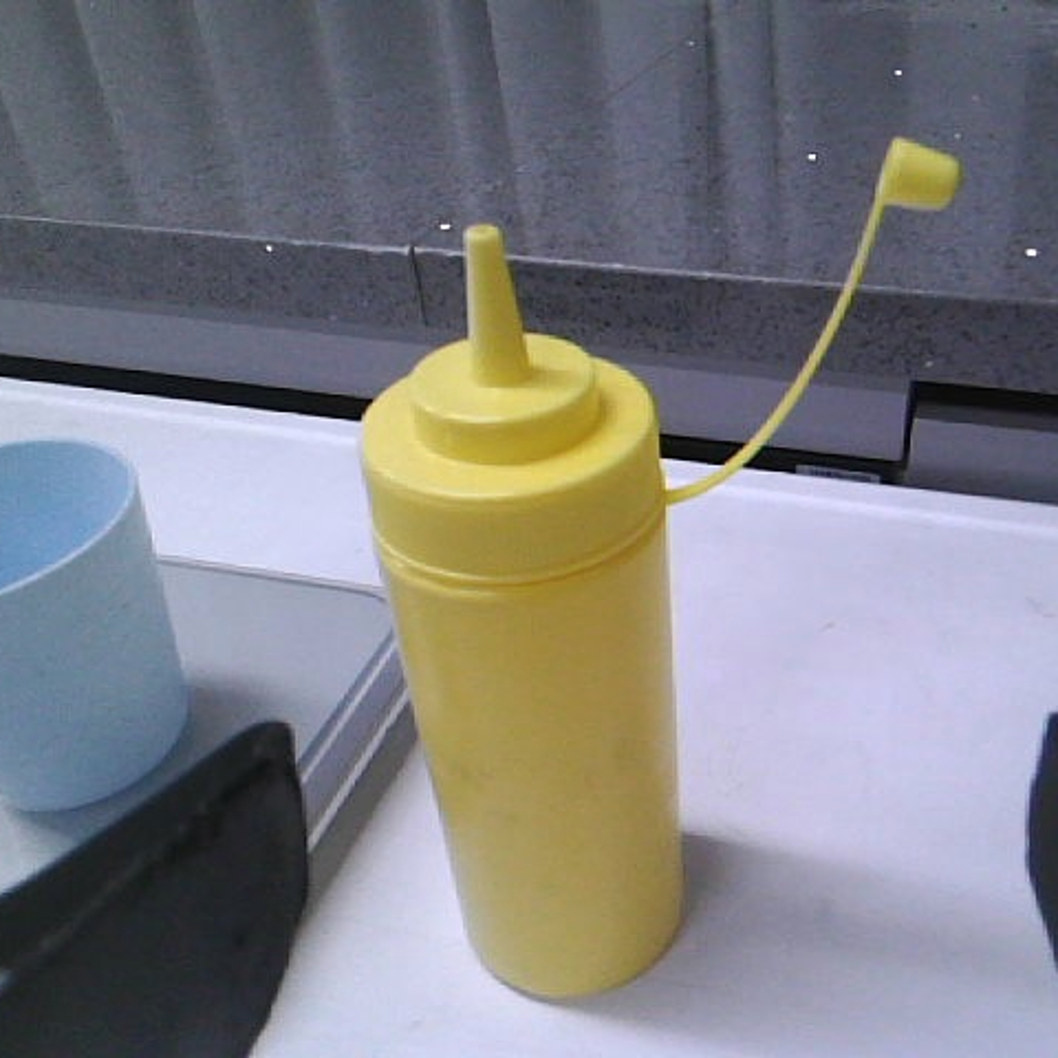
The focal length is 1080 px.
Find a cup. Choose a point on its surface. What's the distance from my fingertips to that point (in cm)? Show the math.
Where the fingertips would meet: at (693, 801), depth ≈ 11.7 cm
Cup: at (78, 693), depth ≈ 27.8 cm
Ahead = object depth − fingertip depth = 27.8 − 11.7 = 16.1 cm
Right of the fingertips ≈ -15.2 cm
Down from the fingertips ≈ 1.6 cm
Straight-line distance = √(ahead² + right² + down²) = √(16.1² + (-15.2)² + 1.6²) = 22.2 cm
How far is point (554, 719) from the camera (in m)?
0.236
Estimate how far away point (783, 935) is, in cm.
30.3
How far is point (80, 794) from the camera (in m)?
0.299
